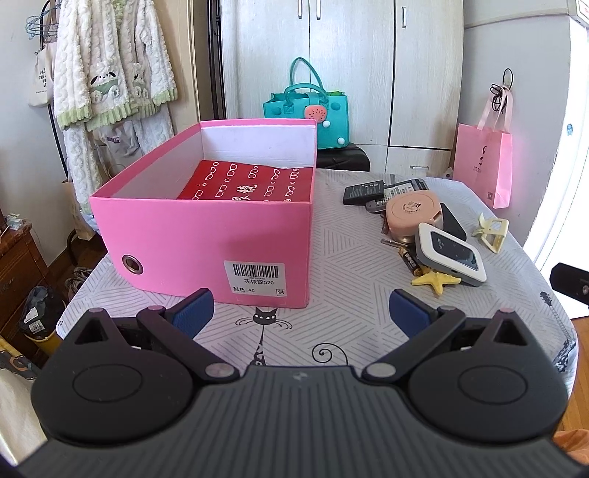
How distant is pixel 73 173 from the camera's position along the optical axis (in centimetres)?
72.3

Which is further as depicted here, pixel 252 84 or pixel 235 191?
pixel 252 84

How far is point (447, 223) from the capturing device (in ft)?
1.091

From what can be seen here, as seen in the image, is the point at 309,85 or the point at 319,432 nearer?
the point at 319,432

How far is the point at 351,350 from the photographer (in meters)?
0.205

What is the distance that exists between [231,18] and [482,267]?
114.7 centimetres

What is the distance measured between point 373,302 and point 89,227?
145.2 centimetres

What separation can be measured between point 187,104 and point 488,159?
1.273 meters

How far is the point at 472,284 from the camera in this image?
251mm

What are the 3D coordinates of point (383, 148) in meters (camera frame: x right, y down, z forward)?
(0.382, -0.353, 1.160)

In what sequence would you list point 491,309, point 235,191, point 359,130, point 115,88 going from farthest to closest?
point 359,130 → point 115,88 → point 235,191 → point 491,309

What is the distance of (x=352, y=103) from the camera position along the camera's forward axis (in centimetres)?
105.1

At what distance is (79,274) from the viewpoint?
41.39 inches

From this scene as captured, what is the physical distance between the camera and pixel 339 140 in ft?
3.167

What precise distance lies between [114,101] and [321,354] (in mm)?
1015

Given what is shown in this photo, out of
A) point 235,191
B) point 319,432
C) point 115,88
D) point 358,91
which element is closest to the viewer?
point 319,432

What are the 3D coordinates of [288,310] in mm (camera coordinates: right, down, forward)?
(-9, 76, 243)

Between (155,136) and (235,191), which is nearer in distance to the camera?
(235,191)

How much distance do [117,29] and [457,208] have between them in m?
1.203

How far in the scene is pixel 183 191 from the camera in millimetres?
388

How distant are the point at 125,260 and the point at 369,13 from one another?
3.808 feet

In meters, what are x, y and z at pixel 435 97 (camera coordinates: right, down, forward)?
(0.608, -0.577, 1.018)

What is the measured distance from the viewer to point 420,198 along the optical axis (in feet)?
1.072
